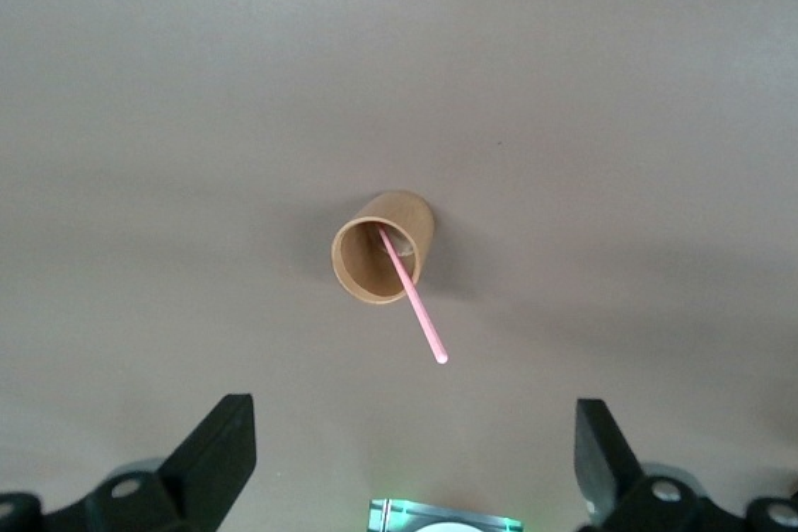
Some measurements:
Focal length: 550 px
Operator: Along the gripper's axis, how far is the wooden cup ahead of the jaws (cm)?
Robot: approx. 36.9 cm
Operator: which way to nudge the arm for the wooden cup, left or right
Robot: left
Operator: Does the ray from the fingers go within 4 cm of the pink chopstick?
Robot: no
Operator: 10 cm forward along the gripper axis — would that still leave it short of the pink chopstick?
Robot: yes
